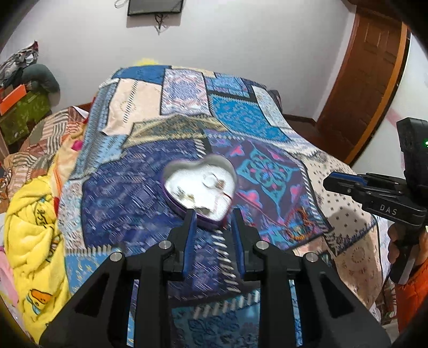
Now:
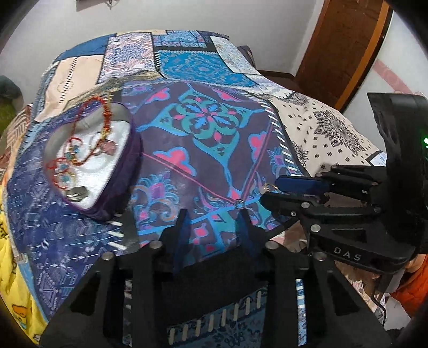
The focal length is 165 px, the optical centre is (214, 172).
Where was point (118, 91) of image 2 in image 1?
[204, 138]
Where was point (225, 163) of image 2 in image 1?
[277, 202]
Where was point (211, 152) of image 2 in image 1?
[270, 195]
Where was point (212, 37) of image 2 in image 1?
[253, 87]
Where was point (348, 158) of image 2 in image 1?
[349, 204]
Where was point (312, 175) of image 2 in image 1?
[324, 214]
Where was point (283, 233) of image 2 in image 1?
[307, 245]
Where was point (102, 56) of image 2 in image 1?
[160, 87]
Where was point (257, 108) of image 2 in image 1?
[295, 166]
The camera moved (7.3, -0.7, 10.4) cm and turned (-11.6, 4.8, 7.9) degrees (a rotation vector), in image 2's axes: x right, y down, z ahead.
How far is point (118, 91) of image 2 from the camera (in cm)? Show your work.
Same point in image 1: (204, 138)
Lens distortion: too large to triangulate
Depth: about 17.2 cm
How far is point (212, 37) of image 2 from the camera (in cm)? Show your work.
Same point in image 1: (253, 87)
Lens distortion: too large to triangulate
Depth: about 50.0 cm
